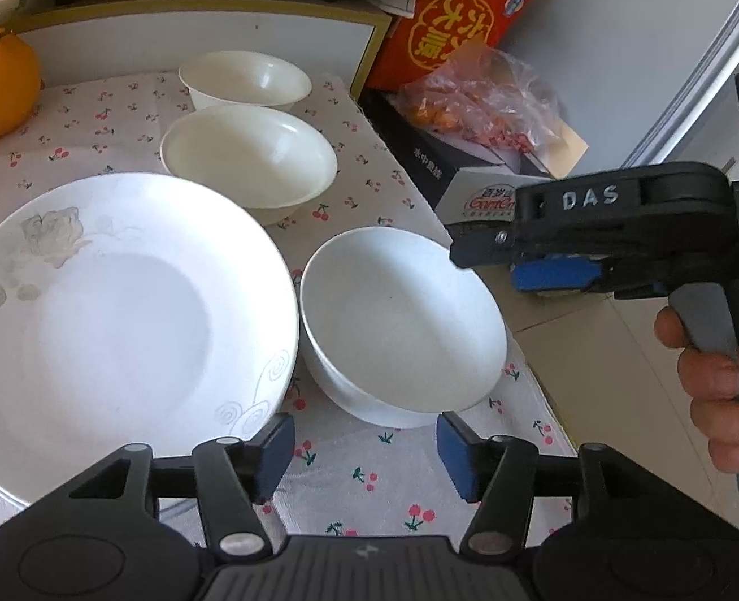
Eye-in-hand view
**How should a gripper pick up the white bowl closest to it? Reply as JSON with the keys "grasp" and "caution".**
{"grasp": "Pinch the rim with one jaw inside the bowl and one outside, then lift straight up", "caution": "Use gentle force and avoid knocking the plate beside it"}

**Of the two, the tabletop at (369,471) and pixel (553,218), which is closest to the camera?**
pixel (553,218)

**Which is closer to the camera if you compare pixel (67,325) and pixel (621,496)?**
pixel (621,496)

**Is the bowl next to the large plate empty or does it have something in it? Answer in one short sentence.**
The bowl is empty.

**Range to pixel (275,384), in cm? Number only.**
16.0

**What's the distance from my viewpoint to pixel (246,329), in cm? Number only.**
19.2

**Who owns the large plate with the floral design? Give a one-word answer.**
Unknown

